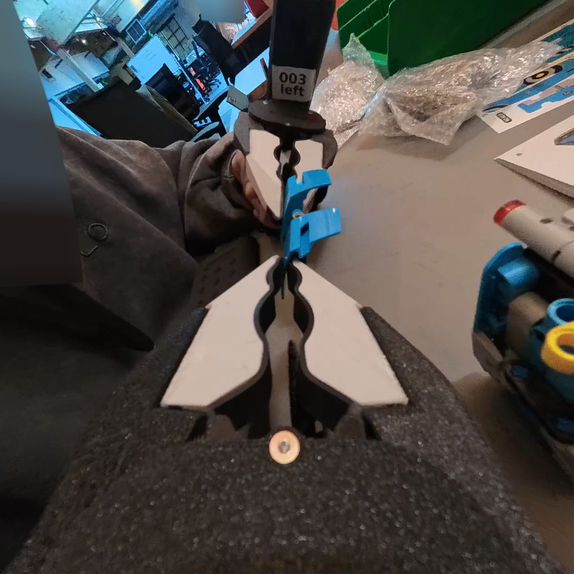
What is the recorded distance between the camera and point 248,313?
92mm

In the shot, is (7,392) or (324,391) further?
(7,392)

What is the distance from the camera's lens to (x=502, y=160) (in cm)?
21.2

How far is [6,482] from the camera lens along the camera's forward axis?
171mm

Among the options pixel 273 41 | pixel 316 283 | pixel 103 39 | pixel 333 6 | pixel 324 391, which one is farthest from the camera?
pixel 103 39

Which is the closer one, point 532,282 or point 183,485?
point 183,485

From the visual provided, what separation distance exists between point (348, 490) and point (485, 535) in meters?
0.021

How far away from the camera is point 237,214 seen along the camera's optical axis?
344mm

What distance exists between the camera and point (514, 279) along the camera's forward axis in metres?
0.069

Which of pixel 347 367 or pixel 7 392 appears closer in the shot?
pixel 347 367

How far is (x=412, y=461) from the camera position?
0.050 m

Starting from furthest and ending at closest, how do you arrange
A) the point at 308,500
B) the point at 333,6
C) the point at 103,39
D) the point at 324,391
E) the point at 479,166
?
1. the point at 103,39
2. the point at 479,166
3. the point at 333,6
4. the point at 324,391
5. the point at 308,500

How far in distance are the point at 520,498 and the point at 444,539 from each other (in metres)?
0.121

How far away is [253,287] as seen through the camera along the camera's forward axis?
0.106m

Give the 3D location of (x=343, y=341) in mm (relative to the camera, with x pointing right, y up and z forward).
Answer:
(18, -17, 81)

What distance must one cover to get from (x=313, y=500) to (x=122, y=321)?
0.287 meters

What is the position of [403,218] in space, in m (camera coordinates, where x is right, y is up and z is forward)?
(0.108, 0.064, 0.237)

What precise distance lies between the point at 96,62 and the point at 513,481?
734.4 centimetres

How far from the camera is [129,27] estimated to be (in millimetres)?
4571

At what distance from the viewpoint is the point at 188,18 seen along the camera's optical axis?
4.390 metres

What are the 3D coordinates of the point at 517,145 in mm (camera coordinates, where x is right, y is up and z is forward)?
(195, 120, 215)

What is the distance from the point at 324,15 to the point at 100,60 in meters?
7.125

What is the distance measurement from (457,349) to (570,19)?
38.8cm
